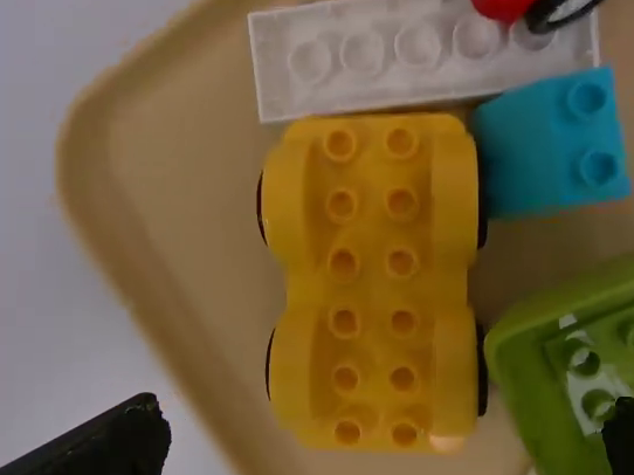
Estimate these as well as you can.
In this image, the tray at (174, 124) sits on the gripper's left.
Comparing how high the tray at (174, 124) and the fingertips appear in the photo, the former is higher.
